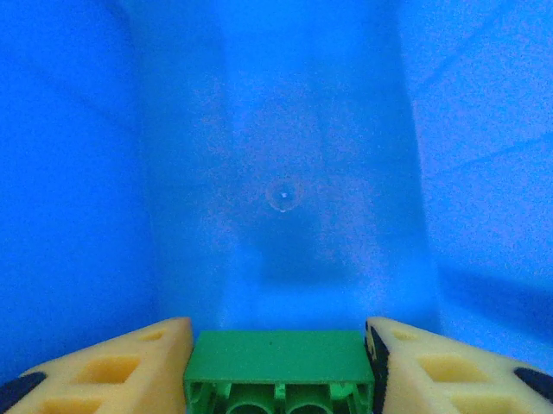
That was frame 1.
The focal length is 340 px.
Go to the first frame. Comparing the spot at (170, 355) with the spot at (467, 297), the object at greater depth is the spot at (467, 297).
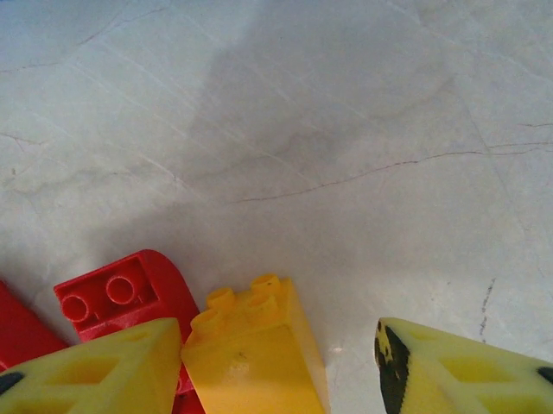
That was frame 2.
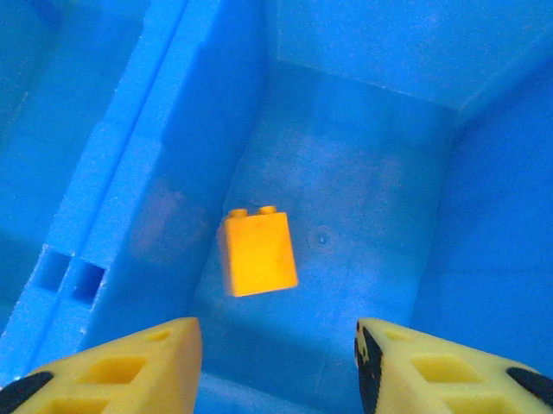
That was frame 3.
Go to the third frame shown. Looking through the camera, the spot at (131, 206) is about 3.9 in away.
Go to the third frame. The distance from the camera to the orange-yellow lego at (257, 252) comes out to 6.8 in.
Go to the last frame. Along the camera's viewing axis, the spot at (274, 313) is 7.8 in out.
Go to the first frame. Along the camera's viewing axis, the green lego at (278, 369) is 3.2 in out.
